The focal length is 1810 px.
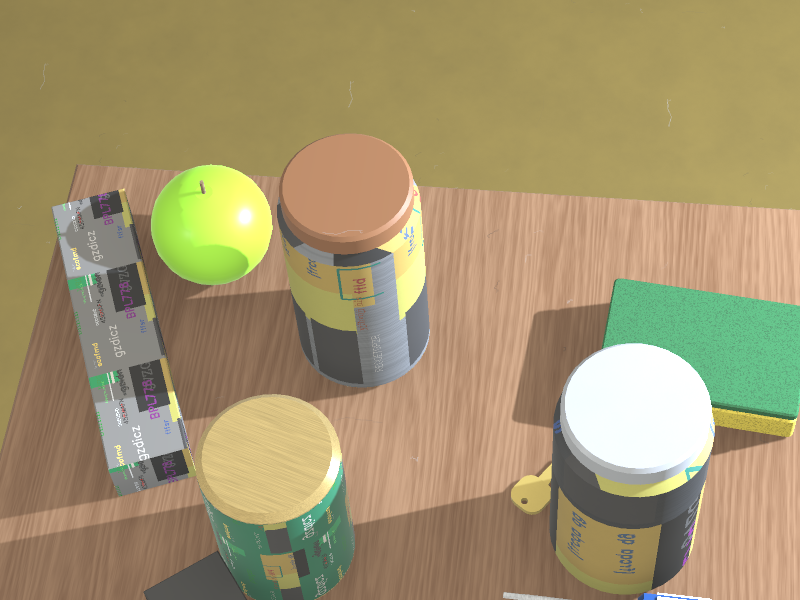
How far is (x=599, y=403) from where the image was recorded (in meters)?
0.88

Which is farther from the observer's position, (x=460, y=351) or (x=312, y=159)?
(x=460, y=351)

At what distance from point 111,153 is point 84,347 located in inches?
44.64

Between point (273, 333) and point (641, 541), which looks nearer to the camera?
point (641, 541)

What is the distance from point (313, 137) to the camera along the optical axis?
2145 mm

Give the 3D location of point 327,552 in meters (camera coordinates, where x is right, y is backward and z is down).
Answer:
(-0.038, -0.950, 0.132)

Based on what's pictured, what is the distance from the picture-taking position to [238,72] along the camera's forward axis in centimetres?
220.5

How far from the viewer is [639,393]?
34.83 inches

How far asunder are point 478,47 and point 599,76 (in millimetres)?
153

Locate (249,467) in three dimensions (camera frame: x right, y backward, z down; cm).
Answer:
(-7.5, -91.0, 8.4)

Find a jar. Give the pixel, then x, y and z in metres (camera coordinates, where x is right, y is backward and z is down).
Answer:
(629, 467), at (0.109, -0.863, 0.080)

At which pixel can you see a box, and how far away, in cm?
[122,344], 104.3 cm

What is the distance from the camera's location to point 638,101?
214.9 centimetres

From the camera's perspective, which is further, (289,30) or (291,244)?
(289,30)

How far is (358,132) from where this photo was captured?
214.5 cm

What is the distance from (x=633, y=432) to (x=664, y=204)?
0.916 feet

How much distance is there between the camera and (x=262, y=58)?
221.5 cm

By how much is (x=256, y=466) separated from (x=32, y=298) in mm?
1184

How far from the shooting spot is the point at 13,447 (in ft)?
3.44
